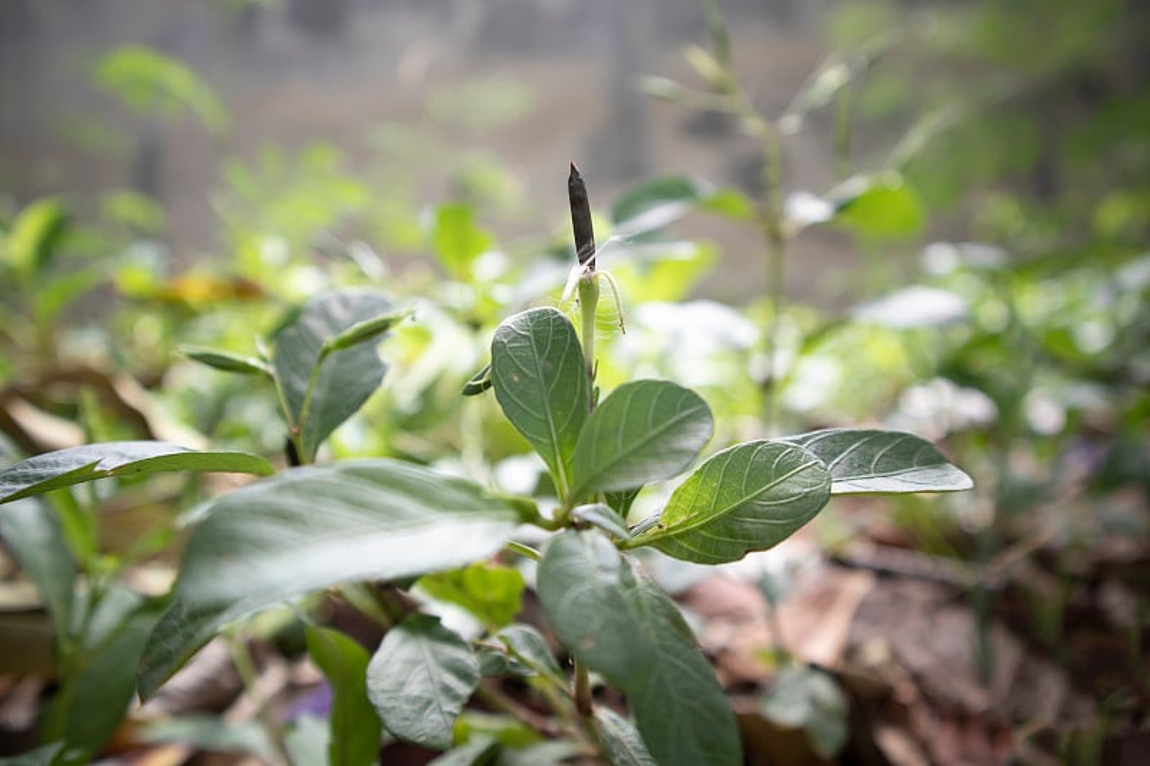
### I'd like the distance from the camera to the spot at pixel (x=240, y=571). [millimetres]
About 158mm

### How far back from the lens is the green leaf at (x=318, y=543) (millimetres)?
About 166mm

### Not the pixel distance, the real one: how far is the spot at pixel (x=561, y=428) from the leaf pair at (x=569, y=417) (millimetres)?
About 4mm

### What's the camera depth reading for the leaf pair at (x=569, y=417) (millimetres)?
About 220mm

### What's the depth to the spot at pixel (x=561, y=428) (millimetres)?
About 221mm

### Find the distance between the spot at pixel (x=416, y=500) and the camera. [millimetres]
About 181mm

